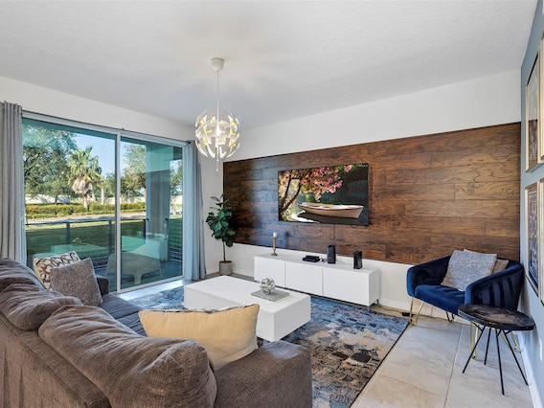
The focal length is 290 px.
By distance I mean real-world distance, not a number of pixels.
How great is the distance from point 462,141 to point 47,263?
14.2 feet

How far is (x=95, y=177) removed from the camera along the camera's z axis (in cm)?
397

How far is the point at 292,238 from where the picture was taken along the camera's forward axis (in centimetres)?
478

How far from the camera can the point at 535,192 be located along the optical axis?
7.01ft

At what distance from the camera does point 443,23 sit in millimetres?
2290

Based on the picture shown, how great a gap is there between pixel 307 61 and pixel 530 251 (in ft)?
8.07

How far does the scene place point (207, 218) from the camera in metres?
5.34

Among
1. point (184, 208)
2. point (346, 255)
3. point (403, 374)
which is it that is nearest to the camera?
point (403, 374)

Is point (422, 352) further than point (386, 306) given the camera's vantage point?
No

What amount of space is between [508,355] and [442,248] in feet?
3.84

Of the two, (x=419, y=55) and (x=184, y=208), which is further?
(x=184, y=208)

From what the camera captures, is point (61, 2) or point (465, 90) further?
point (465, 90)

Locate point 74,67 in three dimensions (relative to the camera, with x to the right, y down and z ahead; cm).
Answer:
(-200, -138, 288)

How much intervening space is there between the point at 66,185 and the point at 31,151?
1.75 ft

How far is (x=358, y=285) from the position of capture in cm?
364

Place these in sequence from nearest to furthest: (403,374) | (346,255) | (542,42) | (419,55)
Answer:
(542,42) < (403,374) < (419,55) < (346,255)

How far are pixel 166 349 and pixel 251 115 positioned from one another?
13.2ft

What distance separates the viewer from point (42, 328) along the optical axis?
115 cm

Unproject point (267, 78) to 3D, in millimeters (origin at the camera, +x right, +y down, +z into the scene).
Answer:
(-53, -1374, 3199)

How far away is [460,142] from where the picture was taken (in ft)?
11.0

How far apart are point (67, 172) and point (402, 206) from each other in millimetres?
4313

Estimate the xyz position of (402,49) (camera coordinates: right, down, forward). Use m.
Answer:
(1.15, -1.37, 2.64)

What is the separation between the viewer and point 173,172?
16.4 feet
